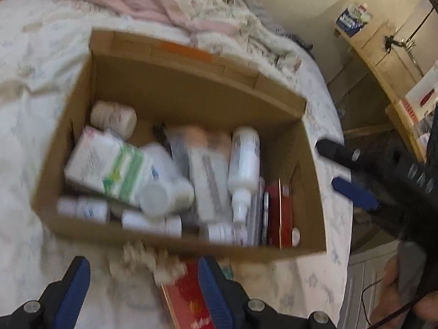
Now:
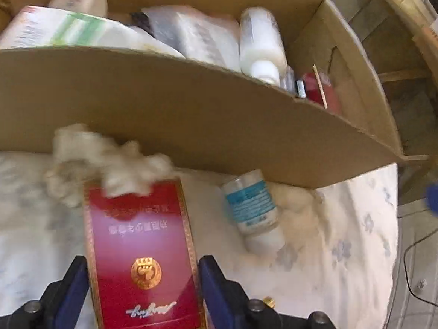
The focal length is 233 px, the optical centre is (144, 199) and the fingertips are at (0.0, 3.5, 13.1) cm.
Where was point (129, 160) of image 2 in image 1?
[165, 264]
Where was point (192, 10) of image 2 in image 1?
[199, 133]
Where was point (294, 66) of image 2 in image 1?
[266, 174]
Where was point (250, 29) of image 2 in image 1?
[238, 155]
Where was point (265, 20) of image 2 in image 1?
[250, 146]
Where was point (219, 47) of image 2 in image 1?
[215, 176]
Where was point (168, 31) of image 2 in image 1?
[181, 152]
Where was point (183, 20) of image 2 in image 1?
[193, 153]
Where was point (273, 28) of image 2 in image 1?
[255, 153]
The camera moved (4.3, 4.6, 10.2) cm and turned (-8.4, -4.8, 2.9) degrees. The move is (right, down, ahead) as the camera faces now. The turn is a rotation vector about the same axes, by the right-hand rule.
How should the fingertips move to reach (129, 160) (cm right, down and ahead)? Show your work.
Same point in image 1: (165, 264)
Lens distortion: too large to triangulate
Depth by eye: about 11.0 cm
Right of the camera = (x - centre x) * depth / focal length = (129 - 144) * 11.0 / 233 = -0.7 cm
Down from the camera = (y - centre y) * depth / focal length = (160 - 199) * 11.0 / 233 = -1.8 cm
From the fingertips = (right, down, depth) - fingertips = (-0.7, -1.8, 11.0) - (0.0, 3.5, 13.1) = (-0.7, -5.3, -2.1) cm
Between the fingers? no
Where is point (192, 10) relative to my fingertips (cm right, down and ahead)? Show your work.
Same point in image 1: (199, 133)
Lens distortion: too large to triangulate
Depth by eye: about 16.4 cm
Right of the camera: about 4.5 cm
Down from the camera: about -18.0 cm
From the fingertips = (right, down, depth) - fingertips = (4.5, -18.0, 16.4) - (0.0, 3.5, 13.1) = (4.5, -21.5, 3.3) cm
Between the fingers? no
